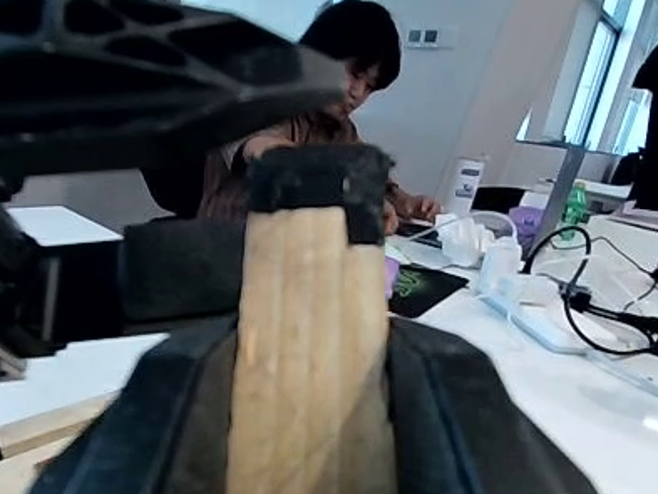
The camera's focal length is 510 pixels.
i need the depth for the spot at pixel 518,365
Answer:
0.581m.
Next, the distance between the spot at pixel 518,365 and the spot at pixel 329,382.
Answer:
0.553m.
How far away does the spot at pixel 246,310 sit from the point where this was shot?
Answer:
0.091m.
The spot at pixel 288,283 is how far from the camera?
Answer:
0.093m.
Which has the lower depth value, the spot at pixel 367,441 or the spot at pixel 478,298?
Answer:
The spot at pixel 367,441.
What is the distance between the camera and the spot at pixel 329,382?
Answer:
0.084m.
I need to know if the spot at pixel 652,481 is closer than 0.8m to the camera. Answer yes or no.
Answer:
Yes.
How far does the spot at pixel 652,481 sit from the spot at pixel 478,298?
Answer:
0.421m.
